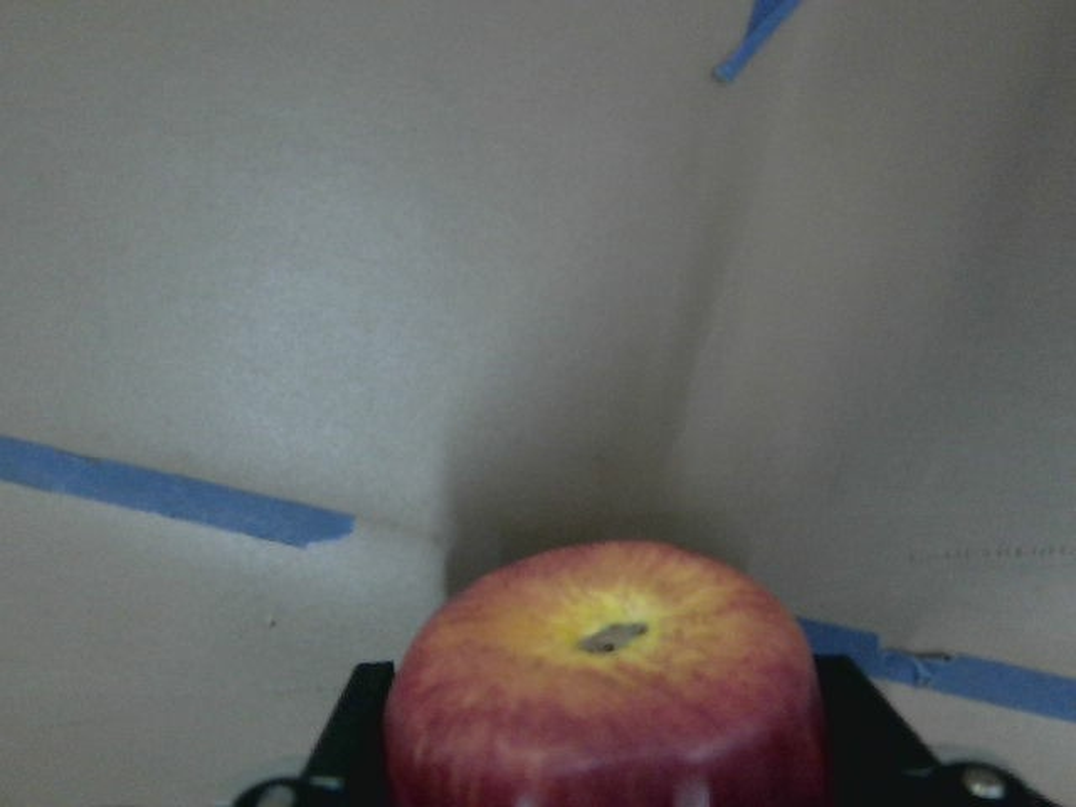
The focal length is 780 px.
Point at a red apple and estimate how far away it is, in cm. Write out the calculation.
Location: (617, 673)
Edge pixels: (399, 674), (814, 674)
Span in the image = 814 - 399 = 415 px
Real span ≈ 6.4 cm
Depth = focal length · real span / span in the image = 780 · 6.4 / 415 = 12.0 cm
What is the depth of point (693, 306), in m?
0.14
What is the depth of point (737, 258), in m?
0.14
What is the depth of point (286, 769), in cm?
17.7
